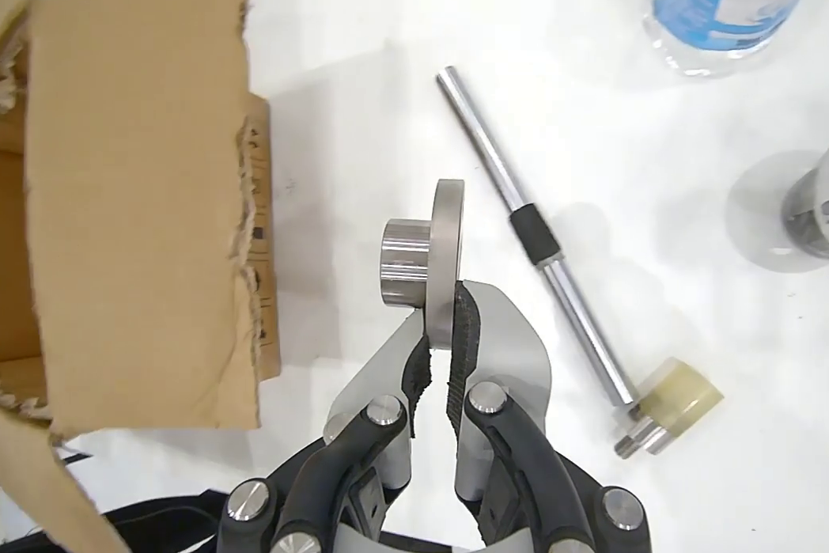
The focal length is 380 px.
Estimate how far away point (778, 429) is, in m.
0.185
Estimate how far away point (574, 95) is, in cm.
21.7
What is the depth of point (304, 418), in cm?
33.1
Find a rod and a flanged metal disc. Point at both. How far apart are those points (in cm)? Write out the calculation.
Rod: pixel (517, 215), depth ≈ 22.2 cm
Flanged metal disc: pixel (444, 244), depth ≈ 11.7 cm
Offset across the image ≈ 5.3 cm
Depth offset = 22.2 - 11.7 = 10.5 cm
Straight-line distance = √(offset across the image² + depth offset²) = √(5.3² + 10.5²) = 11.8 cm
